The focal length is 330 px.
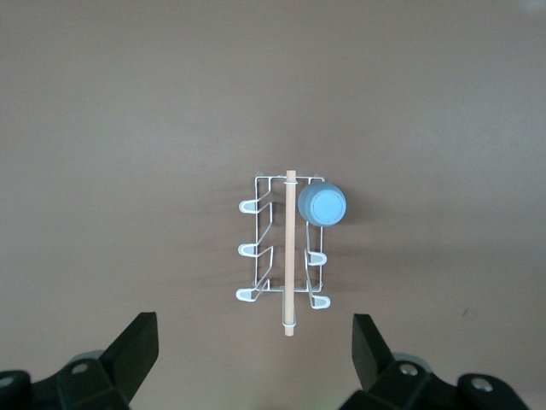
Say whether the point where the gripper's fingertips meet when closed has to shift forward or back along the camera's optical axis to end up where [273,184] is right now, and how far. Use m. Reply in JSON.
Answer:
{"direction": "forward", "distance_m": 0.486}

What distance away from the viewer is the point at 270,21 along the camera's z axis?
0.62m

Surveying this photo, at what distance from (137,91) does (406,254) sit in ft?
2.03

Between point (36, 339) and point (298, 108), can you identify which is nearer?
point (298, 108)

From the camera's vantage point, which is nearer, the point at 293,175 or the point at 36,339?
the point at 293,175

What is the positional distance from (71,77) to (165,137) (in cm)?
21.8

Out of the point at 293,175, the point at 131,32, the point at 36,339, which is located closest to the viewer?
the point at 293,175

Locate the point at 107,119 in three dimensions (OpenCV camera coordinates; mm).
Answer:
(-333, -177, 649)

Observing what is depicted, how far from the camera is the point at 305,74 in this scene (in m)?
0.62

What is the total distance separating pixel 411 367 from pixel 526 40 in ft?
2.43

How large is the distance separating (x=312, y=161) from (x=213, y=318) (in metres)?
0.38

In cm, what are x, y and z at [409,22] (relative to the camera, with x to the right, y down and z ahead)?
(24.7, -34.4, 60.6)

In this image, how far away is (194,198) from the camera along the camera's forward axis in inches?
26.03

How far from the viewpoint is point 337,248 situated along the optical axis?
663 millimetres

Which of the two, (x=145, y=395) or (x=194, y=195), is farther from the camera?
(x=145, y=395)

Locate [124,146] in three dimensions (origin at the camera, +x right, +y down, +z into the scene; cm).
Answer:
(-29.9, -12.3, 65.4)

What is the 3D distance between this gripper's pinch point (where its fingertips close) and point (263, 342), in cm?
57.3

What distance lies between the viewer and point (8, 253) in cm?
68.9

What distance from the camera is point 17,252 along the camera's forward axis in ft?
2.26

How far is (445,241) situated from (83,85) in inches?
30.61

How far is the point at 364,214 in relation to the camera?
2.141ft

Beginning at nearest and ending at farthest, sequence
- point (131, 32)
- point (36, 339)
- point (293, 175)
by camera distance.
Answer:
point (293, 175), point (131, 32), point (36, 339)

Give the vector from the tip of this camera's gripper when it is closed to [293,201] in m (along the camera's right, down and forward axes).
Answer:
(0.035, -0.073, 0.313)

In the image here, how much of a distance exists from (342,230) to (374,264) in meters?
0.10

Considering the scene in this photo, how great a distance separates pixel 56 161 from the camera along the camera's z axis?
66.2 cm

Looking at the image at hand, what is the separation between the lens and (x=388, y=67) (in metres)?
0.62

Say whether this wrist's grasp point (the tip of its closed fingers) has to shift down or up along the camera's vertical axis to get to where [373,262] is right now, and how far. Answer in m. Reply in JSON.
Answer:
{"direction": "down", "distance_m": 0.046}
